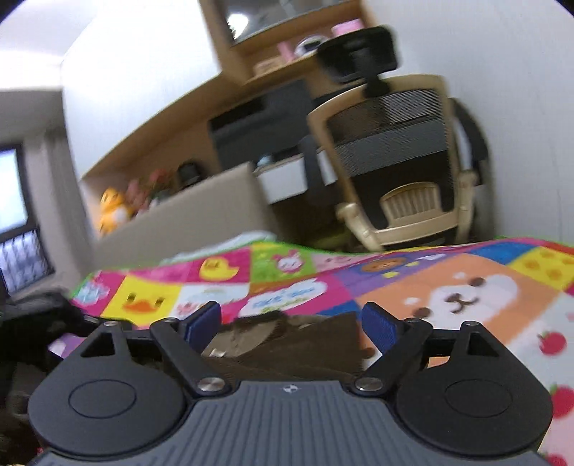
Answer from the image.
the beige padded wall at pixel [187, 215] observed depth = 131.3 centimetres.
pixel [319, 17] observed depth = 120.0 centimetres.
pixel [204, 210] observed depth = 128.6 centimetres.
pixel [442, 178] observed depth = 75.6 centimetres.
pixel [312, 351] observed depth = 26.0 centimetres.
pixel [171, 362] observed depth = 6.5 centimetres.
